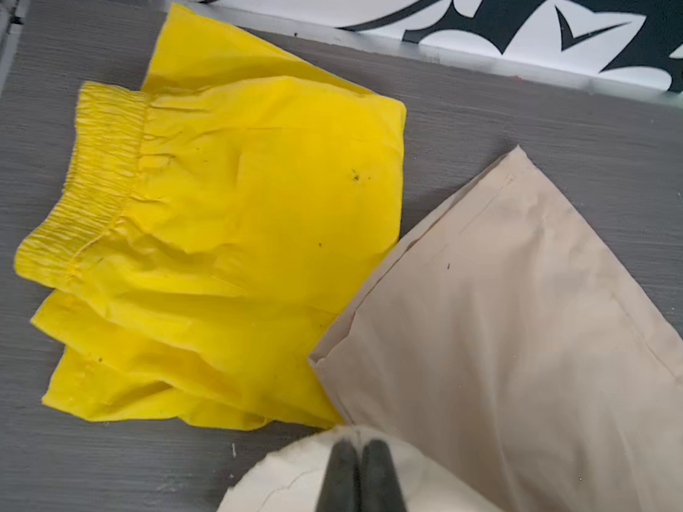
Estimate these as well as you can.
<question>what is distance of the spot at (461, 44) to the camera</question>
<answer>46.4 cm</answer>
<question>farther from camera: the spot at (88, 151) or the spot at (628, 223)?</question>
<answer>The spot at (628, 223)</answer>
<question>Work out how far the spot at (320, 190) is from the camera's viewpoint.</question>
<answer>36.4 cm</answer>
